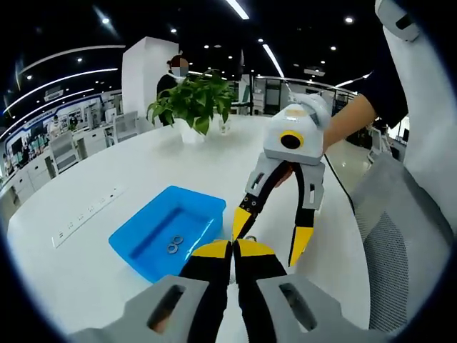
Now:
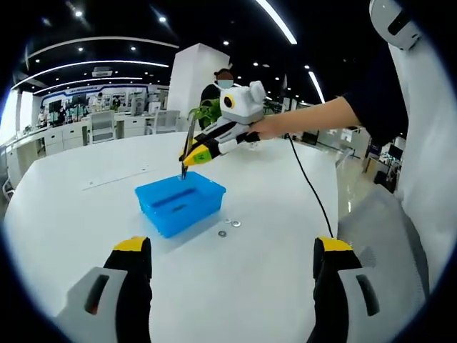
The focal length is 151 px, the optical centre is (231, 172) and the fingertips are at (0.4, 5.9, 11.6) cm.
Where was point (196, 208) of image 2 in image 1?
[197, 236]
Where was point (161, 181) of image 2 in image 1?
[135, 215]
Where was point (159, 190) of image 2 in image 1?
[137, 226]
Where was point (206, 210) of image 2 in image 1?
[210, 235]
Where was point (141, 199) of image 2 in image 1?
[118, 250]
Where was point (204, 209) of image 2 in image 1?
[209, 234]
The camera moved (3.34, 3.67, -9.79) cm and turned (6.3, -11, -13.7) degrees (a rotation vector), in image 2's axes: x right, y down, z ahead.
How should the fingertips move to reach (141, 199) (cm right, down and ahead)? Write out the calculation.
Match in image 1: (118, 250)
Lens distortion: too large to triangulate
Depth ≈ 24.5 cm
Right of the camera ≈ -17.1 cm
Down from the camera ≈ 5.1 cm
Offset = (right, down, depth) − fingertips = (-17.1, 5.1, 24.5) − (0.4, 5.9, 11.6) = (-17.5, -0.8, 12.9) cm
Would the fingertips close on that exact spot? no
